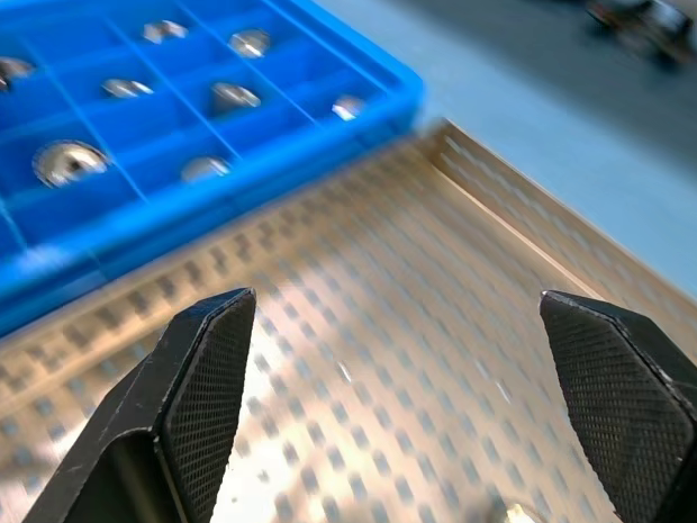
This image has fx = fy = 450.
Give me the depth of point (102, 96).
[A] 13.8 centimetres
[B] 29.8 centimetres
B
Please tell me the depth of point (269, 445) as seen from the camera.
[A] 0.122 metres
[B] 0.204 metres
B
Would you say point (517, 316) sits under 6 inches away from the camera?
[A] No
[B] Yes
A
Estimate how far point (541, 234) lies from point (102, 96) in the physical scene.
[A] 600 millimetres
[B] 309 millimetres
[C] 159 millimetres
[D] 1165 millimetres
B
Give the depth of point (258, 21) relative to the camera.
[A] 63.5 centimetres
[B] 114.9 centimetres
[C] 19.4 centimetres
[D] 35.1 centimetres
D
